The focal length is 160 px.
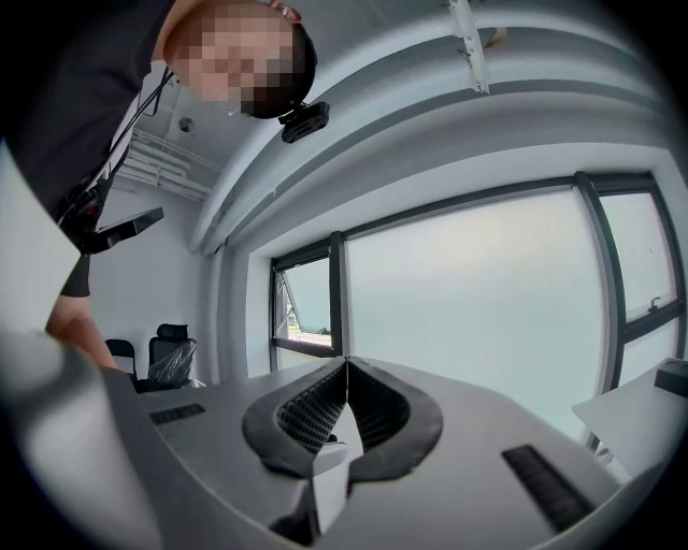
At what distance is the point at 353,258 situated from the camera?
114.4cm

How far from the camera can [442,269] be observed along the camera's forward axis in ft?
2.657

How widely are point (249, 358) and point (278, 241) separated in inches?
43.45

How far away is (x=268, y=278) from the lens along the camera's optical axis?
5.097ft

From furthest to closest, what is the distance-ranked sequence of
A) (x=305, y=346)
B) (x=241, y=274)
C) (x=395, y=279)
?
(x=241, y=274)
(x=305, y=346)
(x=395, y=279)

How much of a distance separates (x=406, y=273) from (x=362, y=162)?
2.183 ft

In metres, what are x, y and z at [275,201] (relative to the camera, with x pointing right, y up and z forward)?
(-0.523, 0.526, 1.077)

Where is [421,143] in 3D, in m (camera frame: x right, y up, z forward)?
(0.343, 0.598, 0.592)

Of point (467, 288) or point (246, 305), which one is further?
point (246, 305)

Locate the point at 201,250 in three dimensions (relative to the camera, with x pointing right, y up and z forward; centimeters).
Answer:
(-194.0, 30.0, 173.2)

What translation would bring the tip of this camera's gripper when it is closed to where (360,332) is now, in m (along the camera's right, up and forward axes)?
(0.096, -0.340, 0.935)

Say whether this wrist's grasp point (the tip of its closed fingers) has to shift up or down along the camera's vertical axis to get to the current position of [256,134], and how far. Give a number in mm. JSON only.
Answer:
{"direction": "up", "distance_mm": 667}

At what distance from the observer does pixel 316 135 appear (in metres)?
0.585

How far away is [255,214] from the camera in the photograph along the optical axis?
1.234 m

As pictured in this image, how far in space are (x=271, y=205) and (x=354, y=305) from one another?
37.95 inches

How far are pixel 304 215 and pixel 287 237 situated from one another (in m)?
0.284

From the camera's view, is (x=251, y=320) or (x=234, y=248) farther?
(x=234, y=248)

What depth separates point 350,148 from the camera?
0.715m

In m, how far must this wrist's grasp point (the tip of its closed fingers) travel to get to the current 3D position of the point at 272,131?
0.859

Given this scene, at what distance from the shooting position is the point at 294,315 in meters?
1.673

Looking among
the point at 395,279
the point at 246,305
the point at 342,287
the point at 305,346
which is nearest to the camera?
the point at 395,279

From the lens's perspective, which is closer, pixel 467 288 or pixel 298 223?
pixel 467 288

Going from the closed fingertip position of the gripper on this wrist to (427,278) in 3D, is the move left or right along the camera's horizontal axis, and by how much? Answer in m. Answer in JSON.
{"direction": "right", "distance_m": 0.451}

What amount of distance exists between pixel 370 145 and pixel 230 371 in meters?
2.523

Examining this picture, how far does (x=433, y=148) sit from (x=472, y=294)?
2.366ft

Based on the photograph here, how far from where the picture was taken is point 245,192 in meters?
0.906

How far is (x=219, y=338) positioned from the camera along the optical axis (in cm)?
160.7
